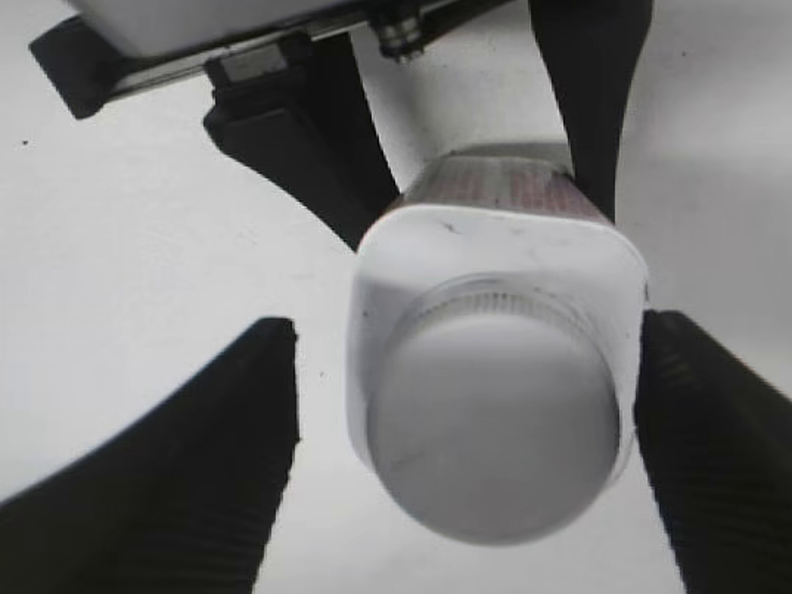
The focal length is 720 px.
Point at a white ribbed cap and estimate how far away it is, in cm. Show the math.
Location: (493, 413)
Endpoints: (493, 286), (493, 543)
Apparent size = 543 - 286 = 257 px
True size: about 4.0 cm
Depth = focal length * true size / apparent size = 720 * 4.0 / 257 = 11.2 cm
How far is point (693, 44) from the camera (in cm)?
22.1
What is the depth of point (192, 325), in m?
0.245
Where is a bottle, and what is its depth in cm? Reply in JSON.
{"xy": [499, 297], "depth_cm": 11.5}
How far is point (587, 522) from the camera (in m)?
0.250
